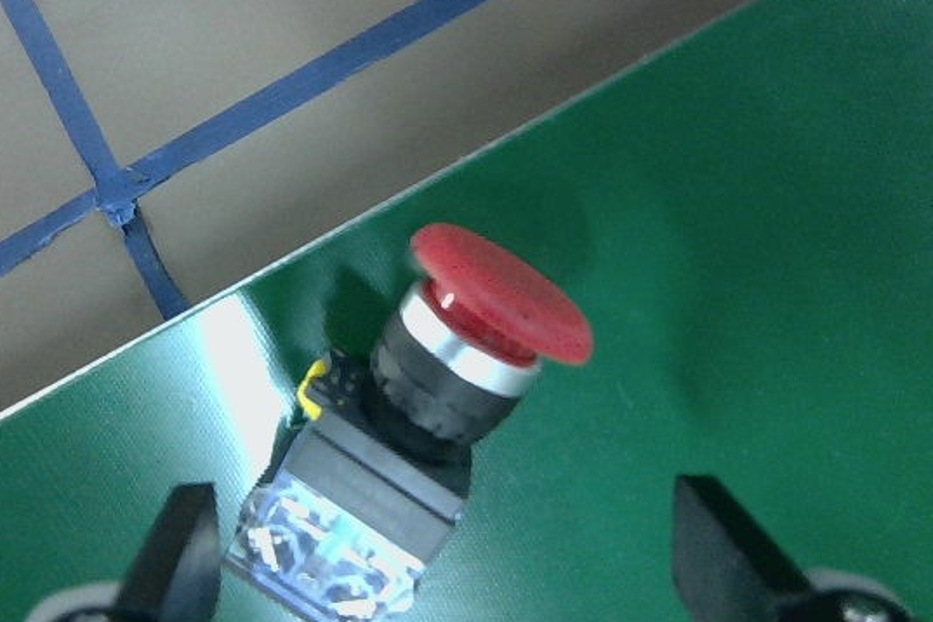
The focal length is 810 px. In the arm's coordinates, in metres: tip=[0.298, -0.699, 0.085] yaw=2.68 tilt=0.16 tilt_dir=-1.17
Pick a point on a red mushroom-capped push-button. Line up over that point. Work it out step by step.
Red mushroom-capped push-button: pixel (506, 310)
Spot straight below the gripper: (440, 502)
Gap right in the picture ≈ 0.014 m
Gap up in the picture ≈ 0.039 m
Picture right, in the arm's axes = (cos(yaw), sin(yaw)) = (cos(2.68), sin(2.68)) = (-0.895, 0.445)
Picture up, in the arm's axes = (-sin(yaw), cos(yaw)) = (-0.445, -0.895)
Move = gap right * picture right + gap up * picture up = 0.014 * (-0.895, 0.445) + 0.039 * (-0.445, -0.895) = (-0.030, -0.029) m
New position = tip + move = (0.298, -0.699) + (-0.030, -0.029) = (0.268, -0.728) m
Length of the move = sqrt((-0.030)^2 + (-0.029)^2) = 0.042 m
Already lined up (within 0.02 m)? 0.042 >= 0.02, so no
